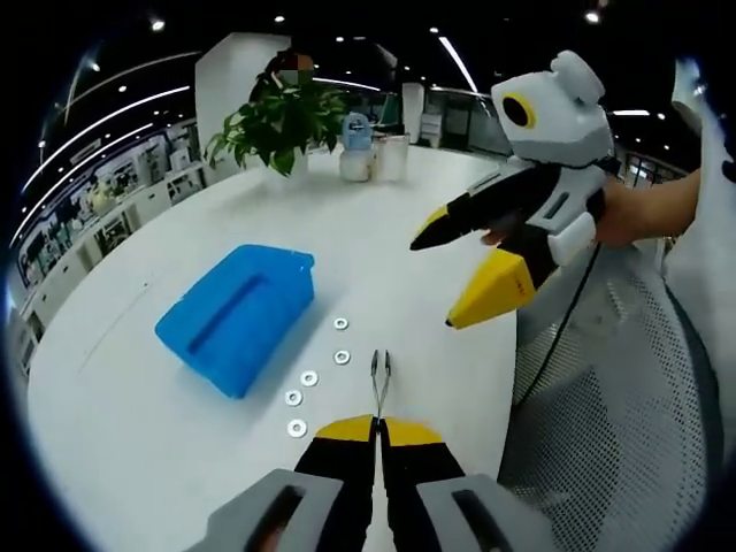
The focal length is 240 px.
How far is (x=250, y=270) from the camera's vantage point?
0.969 ft

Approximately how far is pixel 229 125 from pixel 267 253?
0.51 meters

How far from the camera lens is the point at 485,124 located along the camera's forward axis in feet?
12.94

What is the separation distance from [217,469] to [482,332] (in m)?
0.30

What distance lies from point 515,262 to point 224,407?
9.97 inches

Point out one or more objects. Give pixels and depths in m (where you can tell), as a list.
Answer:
- tweezers (388,370): 0.215 m
- mesh chair (610,415)

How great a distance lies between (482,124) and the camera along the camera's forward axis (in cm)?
398.0

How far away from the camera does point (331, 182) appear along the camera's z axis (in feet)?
2.15

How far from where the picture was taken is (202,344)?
22.2 cm

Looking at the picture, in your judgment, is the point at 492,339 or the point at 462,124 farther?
the point at 462,124

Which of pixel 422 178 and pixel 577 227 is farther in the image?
pixel 422 178

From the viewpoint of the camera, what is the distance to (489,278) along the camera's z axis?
110mm

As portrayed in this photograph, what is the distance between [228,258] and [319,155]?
3.347 ft

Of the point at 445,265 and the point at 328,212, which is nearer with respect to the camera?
the point at 445,265

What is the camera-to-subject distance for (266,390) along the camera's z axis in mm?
195

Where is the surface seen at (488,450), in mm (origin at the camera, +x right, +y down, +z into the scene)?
(89, 127, 157)

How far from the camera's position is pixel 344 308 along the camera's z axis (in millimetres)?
275

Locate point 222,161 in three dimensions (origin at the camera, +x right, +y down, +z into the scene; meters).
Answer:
(-1.889, -1.610, 2.111)
